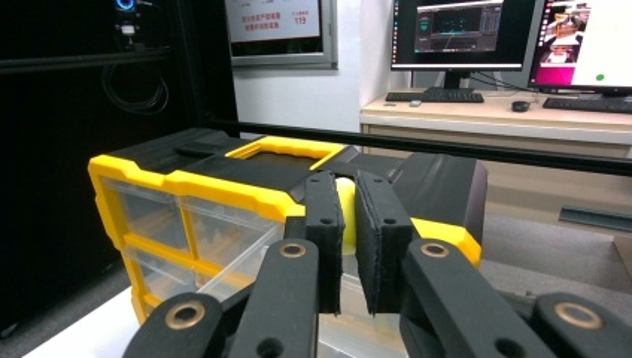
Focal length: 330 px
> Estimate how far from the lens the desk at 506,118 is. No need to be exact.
Around 118 centimetres
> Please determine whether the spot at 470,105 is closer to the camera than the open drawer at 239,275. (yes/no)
No
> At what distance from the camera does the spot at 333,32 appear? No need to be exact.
Around 132 centimetres
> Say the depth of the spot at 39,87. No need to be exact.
Around 109 centimetres
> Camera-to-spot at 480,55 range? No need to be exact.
Around 146 centimetres
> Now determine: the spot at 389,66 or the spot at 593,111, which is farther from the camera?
The spot at 389,66
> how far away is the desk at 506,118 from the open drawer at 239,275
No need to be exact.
Around 126 centimetres
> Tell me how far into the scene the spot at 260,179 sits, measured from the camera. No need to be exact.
Around 28 centimetres
